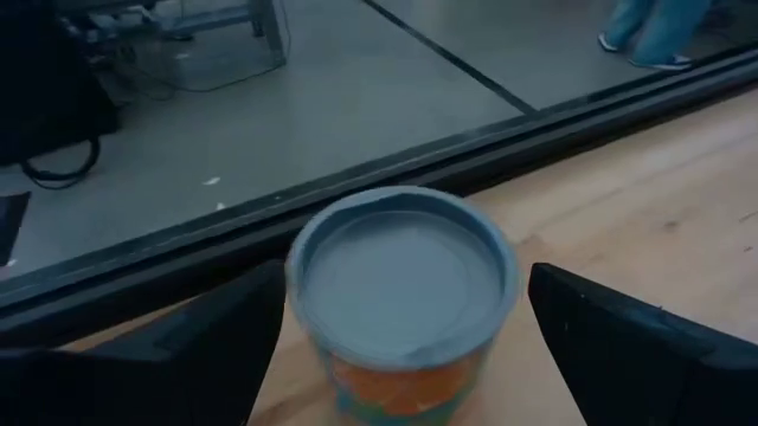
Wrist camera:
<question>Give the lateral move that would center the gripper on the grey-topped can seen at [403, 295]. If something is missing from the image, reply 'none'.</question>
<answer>Estimate: 0.4 cm left.</answer>
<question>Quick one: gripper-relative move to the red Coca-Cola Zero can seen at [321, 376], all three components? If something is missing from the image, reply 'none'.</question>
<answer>none</answer>
